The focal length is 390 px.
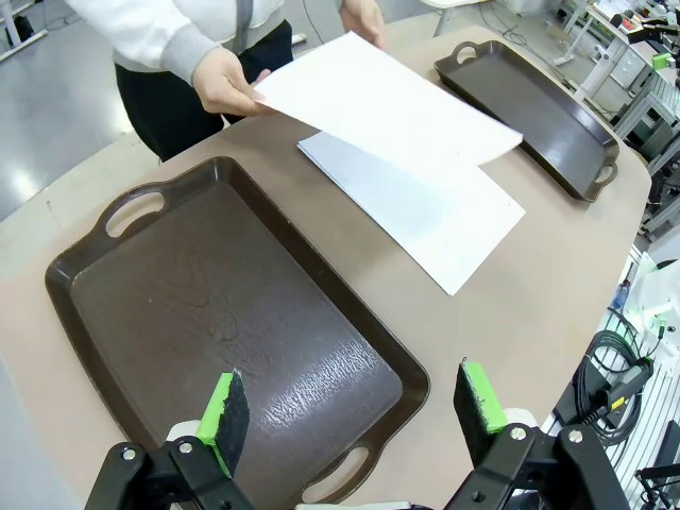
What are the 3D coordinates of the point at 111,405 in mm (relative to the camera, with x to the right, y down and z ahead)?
(-231, 150, 324)

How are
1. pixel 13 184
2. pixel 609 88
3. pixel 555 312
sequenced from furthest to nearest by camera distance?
1. pixel 609 88
2. pixel 13 184
3. pixel 555 312

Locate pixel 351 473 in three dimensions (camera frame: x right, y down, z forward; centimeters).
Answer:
(1.4, 22.2, 35.3)

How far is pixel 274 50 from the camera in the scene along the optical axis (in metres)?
0.674

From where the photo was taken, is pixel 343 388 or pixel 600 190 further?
pixel 600 190

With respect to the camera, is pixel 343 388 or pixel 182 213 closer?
pixel 343 388

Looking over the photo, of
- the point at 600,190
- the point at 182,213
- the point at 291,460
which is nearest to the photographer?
the point at 291,460

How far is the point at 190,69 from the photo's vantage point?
1.254ft

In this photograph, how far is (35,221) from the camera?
1.301 meters

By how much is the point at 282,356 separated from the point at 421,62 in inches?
23.98

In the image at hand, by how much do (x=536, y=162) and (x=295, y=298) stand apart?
49.2 cm

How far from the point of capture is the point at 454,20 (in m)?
2.485

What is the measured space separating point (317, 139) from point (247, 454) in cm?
42.2

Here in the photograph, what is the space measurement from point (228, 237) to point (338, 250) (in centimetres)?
13.3

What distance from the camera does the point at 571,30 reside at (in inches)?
113.01

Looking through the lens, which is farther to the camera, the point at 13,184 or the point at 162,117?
the point at 13,184

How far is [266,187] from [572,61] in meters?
3.478

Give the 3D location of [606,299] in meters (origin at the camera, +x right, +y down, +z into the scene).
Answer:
(0.435, 0.066, 0.514)

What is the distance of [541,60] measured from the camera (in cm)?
249.4

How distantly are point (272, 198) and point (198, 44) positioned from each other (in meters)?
0.217

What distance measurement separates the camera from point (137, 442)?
0.316 metres

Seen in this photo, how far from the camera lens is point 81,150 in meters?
1.496

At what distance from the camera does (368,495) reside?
1.150ft
